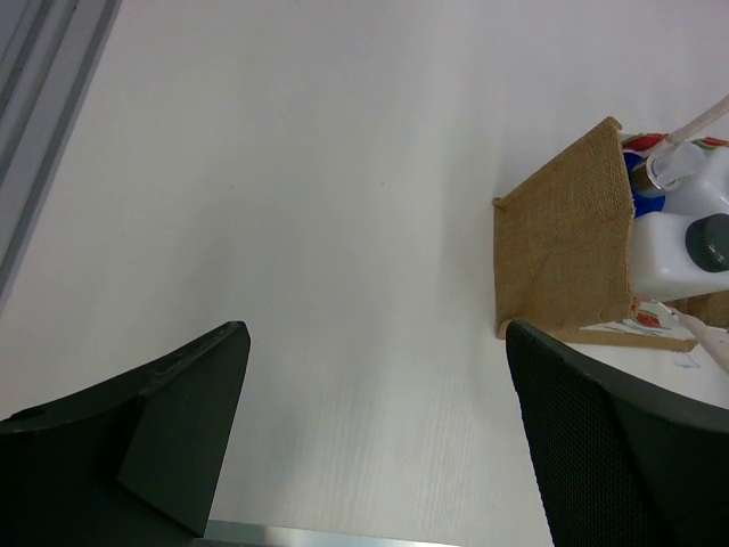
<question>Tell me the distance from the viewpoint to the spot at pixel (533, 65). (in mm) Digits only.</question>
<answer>496</answer>
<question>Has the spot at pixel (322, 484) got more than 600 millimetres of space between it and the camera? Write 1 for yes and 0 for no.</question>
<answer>0</answer>
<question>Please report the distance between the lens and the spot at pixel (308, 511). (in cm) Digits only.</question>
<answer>34.3</answer>
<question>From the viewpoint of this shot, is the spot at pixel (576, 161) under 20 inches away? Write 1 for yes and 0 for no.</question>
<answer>1</answer>
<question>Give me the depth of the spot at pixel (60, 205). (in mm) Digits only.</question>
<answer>352</answer>
